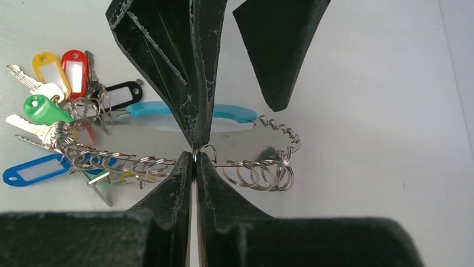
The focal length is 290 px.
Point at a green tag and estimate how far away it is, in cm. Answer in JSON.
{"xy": [42, 112], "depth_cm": 22.5}
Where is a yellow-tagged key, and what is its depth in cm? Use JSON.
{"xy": [46, 66], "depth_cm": 24.7}
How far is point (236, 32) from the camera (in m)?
0.348
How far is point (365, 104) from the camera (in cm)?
39.7
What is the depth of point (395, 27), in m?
0.487
